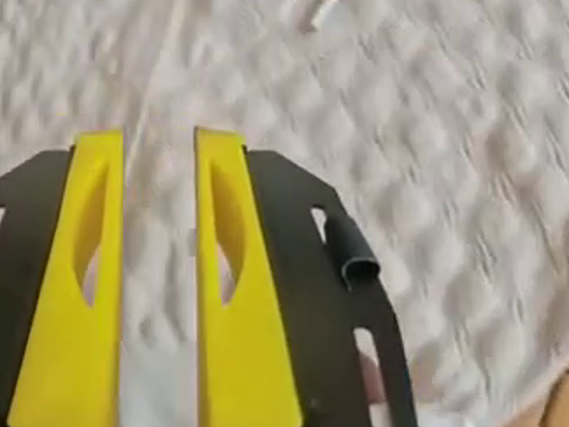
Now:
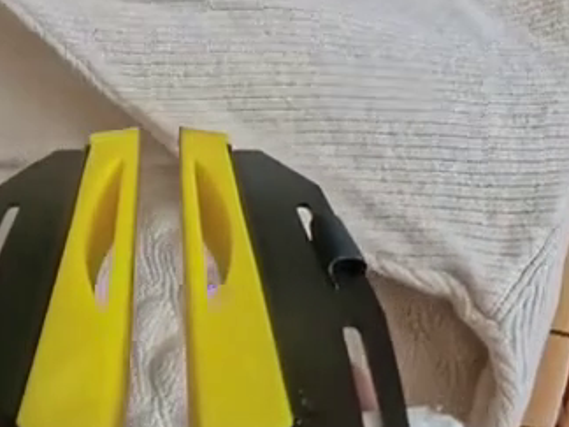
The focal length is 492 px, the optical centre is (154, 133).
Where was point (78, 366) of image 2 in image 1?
moved
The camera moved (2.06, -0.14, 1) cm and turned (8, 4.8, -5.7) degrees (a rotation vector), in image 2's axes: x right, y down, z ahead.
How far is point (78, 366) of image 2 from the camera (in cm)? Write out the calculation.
Same point in image 1: it moved, so can't triangulate
Depth by eye ≈ 6.5 cm
